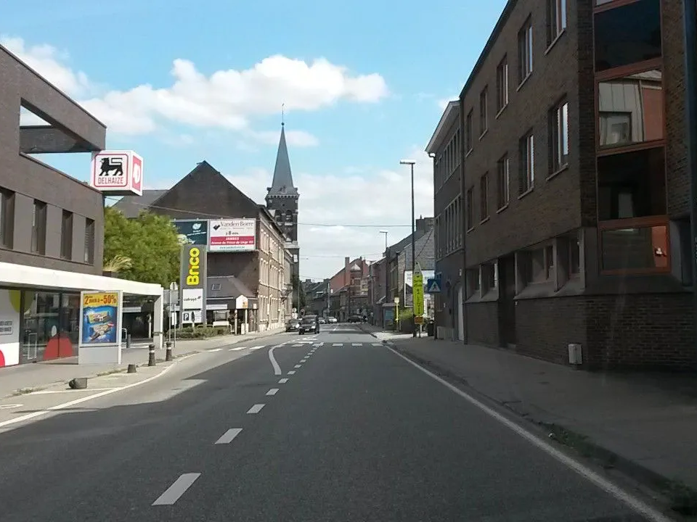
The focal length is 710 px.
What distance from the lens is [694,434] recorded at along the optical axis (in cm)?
754

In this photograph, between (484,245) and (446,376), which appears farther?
(484,245)

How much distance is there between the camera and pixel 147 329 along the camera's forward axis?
5443cm

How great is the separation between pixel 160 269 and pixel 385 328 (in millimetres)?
30872

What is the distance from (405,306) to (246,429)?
5331 centimetres

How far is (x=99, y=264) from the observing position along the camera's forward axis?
2800 cm

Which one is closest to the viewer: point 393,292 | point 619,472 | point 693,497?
point 693,497

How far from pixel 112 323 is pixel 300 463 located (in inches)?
640

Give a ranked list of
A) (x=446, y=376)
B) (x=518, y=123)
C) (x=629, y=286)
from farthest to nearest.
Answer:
(x=518, y=123), (x=446, y=376), (x=629, y=286)

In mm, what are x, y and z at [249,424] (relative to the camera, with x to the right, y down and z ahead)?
(-1356, 2250, 9843)

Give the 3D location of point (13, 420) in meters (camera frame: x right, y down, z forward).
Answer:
(-5.18, 2.47, 11.30)

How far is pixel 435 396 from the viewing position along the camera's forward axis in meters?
12.9

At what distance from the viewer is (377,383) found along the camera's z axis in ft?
50.3

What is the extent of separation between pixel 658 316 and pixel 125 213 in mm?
36621

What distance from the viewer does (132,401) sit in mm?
13217

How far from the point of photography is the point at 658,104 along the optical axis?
1396 centimetres

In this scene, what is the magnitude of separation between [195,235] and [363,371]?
5575cm

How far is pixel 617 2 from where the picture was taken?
14.7 meters

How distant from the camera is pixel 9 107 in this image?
20.8 meters

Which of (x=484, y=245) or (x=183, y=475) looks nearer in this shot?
(x=183, y=475)

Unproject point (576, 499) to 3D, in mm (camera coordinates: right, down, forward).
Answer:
(1846, 1940, 5669)

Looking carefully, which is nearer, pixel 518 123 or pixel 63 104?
pixel 518 123

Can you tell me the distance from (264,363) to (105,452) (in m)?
14.3
